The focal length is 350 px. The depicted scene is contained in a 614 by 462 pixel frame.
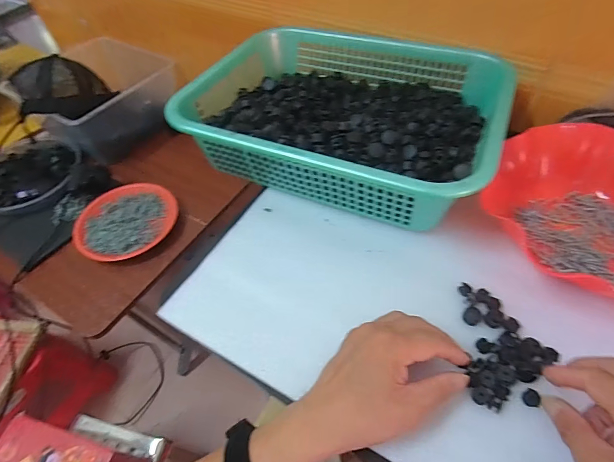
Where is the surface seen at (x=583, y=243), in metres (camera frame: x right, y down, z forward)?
(0.304, 0.013, 0.388)

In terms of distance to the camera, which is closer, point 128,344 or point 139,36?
point 139,36

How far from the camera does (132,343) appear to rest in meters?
1.088

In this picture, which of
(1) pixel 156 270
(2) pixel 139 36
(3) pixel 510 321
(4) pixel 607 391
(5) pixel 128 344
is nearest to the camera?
(4) pixel 607 391

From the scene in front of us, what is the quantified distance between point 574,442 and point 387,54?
509 mm

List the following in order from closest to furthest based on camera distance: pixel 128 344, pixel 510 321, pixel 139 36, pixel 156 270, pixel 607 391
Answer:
pixel 607 391
pixel 510 321
pixel 156 270
pixel 139 36
pixel 128 344

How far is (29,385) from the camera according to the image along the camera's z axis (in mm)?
818

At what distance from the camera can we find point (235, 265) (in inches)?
15.90

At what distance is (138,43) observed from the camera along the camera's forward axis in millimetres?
968

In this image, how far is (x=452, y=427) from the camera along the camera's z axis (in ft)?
0.979

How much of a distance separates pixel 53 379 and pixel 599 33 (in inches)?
47.74

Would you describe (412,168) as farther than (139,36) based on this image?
No

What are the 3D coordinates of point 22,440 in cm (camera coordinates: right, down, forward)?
(-47.1, 34.7, 58.7)

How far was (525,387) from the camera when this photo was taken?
305mm

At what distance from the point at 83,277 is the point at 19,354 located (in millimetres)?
359

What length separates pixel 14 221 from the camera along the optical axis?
73.4cm

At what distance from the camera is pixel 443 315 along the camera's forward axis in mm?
355

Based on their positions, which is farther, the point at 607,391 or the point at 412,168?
the point at 412,168

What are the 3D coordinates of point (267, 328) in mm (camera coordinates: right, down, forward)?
(-41, 100, 364)

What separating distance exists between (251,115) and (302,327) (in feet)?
0.897

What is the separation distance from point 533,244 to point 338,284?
0.731ft

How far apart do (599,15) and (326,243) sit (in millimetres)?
411

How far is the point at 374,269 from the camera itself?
0.394m
